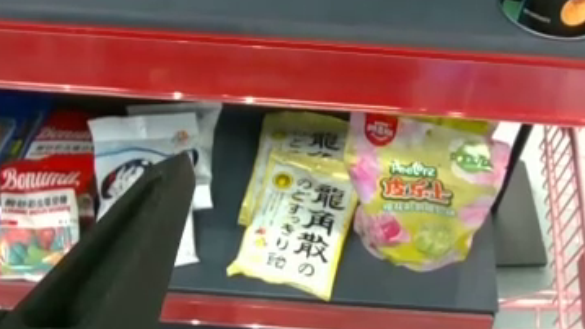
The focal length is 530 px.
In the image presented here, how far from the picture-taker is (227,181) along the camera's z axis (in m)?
0.759

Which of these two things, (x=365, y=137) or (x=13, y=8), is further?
(x=365, y=137)

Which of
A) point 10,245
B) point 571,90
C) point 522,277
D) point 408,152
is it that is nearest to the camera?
point 571,90

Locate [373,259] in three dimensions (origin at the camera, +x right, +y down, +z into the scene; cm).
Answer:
(10.5, 12.3, 67.2)

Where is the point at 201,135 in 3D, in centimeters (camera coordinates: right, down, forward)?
(-12.5, -3.8, 76.7)

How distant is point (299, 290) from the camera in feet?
2.146

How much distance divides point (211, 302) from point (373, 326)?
8.12 inches

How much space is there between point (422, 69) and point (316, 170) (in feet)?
1.419

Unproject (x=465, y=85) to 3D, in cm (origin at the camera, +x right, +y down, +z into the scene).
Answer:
(10.1, -4.6, 30.5)

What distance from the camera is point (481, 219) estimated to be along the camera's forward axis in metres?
0.585

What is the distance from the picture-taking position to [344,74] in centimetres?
31.2

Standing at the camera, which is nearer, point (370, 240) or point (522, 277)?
point (370, 240)

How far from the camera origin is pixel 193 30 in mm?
317

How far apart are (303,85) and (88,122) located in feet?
1.937

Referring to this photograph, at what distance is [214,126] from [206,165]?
0.235ft

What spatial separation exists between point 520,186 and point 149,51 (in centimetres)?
108.6

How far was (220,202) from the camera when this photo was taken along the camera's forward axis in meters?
0.740

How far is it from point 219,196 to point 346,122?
0.213 m

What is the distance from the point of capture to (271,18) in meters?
0.314

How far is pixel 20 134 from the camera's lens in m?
0.812

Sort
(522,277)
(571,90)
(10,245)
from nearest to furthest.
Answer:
1. (571,90)
2. (10,245)
3. (522,277)

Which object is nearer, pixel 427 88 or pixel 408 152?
pixel 427 88

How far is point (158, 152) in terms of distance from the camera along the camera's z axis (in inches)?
29.05
